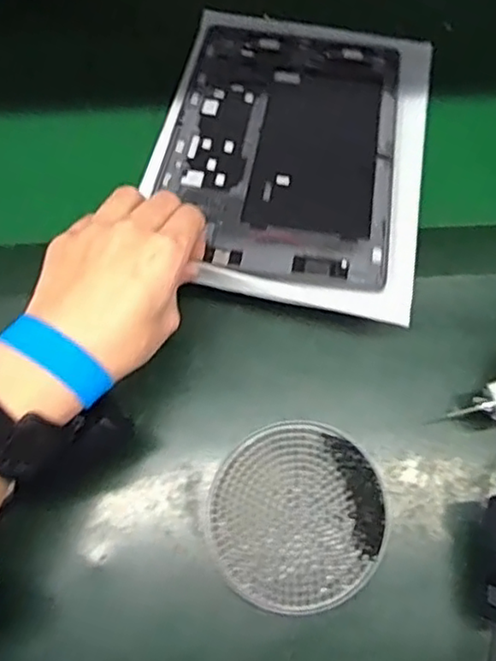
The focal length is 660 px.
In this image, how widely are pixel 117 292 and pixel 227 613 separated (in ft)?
0.693

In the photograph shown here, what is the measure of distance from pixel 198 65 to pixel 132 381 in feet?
0.879

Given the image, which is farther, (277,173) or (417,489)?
(277,173)

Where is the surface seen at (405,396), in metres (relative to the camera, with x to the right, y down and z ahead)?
(0.111, 0.045, 0.452)

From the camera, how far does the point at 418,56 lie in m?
0.535

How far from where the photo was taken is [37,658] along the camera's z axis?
1.340 feet

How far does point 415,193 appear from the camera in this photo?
1.521 feet

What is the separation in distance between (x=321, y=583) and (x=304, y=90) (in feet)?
1.214

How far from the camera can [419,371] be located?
1.492 ft

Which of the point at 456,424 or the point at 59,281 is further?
the point at 456,424

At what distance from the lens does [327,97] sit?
1.697 ft

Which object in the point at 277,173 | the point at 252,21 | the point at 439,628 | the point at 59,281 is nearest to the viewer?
the point at 59,281

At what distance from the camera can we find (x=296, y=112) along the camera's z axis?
0.509 metres

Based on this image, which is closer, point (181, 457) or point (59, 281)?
point (59, 281)

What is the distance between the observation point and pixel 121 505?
439 millimetres

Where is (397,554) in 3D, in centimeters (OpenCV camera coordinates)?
(9.8, 14.5, 42.6)

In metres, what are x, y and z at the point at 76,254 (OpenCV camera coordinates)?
(-0.092, -0.042, 0.363)

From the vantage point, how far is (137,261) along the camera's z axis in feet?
1.169

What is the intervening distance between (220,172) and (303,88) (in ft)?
0.374

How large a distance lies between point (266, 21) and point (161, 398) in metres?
0.333

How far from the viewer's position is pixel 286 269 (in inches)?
17.00

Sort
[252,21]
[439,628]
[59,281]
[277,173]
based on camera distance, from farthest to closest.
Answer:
1. [252,21]
2. [277,173]
3. [439,628]
4. [59,281]

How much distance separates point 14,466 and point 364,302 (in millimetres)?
225
